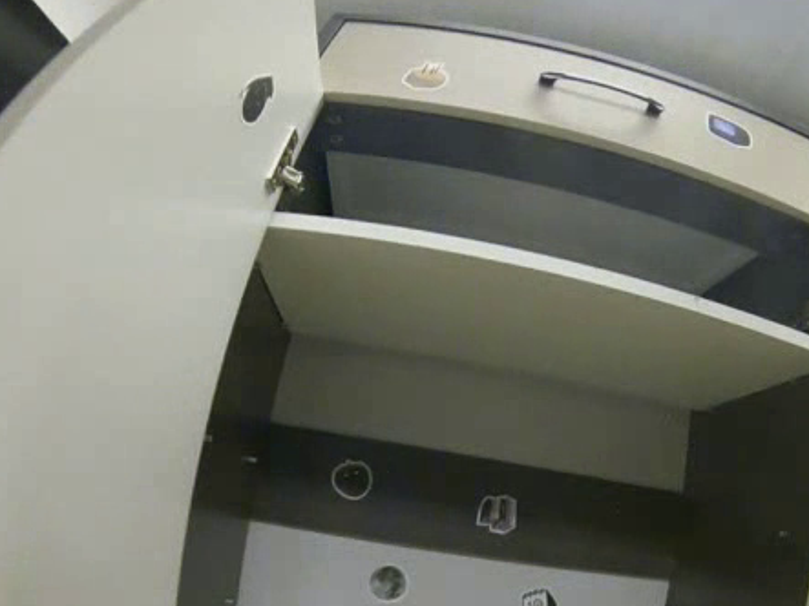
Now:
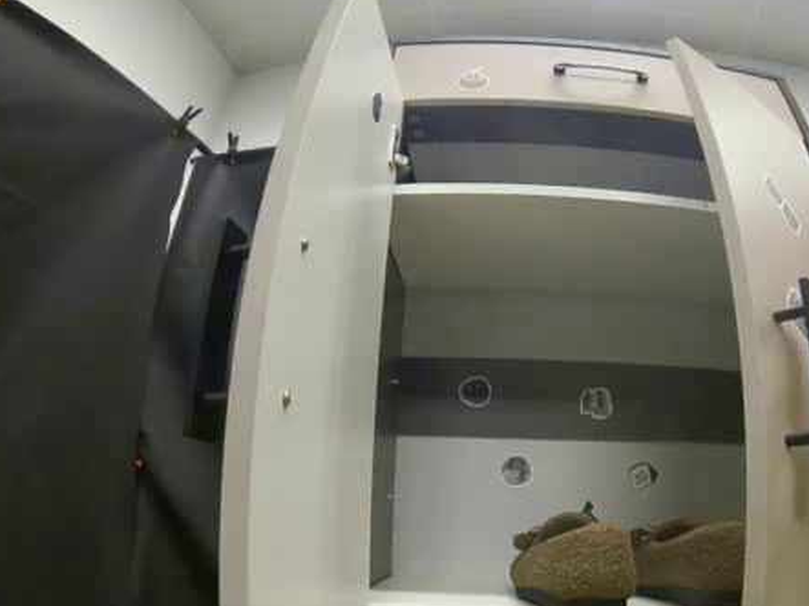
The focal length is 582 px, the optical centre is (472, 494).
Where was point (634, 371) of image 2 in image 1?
[553, 479]
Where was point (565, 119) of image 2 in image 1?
[539, 148]
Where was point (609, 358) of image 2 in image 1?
[524, 458]
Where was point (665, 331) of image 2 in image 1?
[601, 432]
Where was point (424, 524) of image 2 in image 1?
out of view
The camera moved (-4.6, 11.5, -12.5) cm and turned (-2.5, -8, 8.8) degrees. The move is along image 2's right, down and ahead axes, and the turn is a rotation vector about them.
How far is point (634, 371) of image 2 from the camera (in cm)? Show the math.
Match in image 1: (553, 479)
Lens distortion: too large to triangulate
Depth ≈ 72.0 cm
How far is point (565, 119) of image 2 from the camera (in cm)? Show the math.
Match in image 1: (539, 148)
Lens distortion: too large to triangulate
Depth ≈ 52.4 cm
